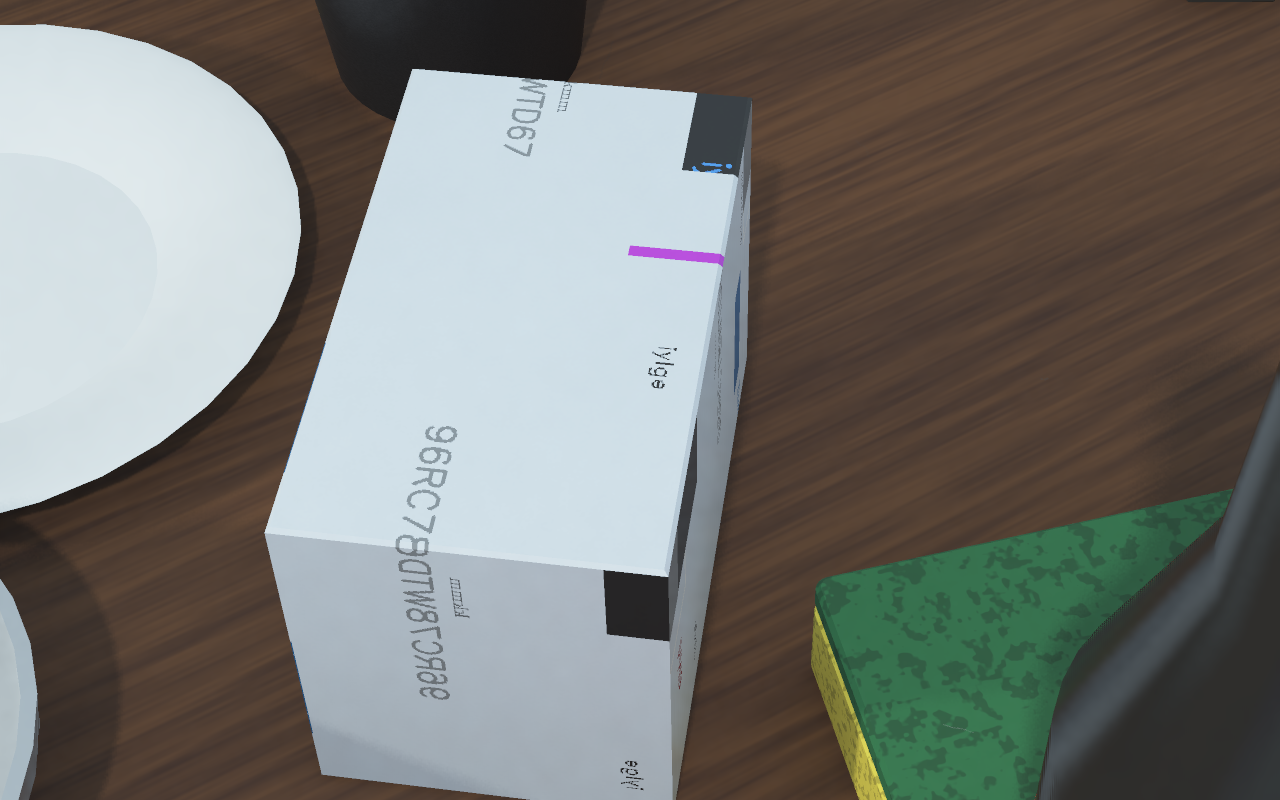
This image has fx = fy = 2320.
depth from camera for the point at (x=509, y=487)
Measure in cm. Round it. Spell it out.
=> Forty centimetres.
Checking: how far is the box at (x=522, y=441) from my camera right now (cm)? Round it. Spell it out.
=> Forty-one centimetres.
Estimate the distance between the camera and the point at (x=39, y=250). Measure in cm. Round it. Spell it out.
=> Fifty-five centimetres.
Determine the additional camera distance of the point at (x=141, y=113) over the point at (x=577, y=175). Measure in cm. Round it. Spell it out.
=> Twelve centimetres.
I'd like the distance from the camera to the point at (x=850, y=770). Measure in cm. Round it. Spell it out.
=> Forty-five centimetres.
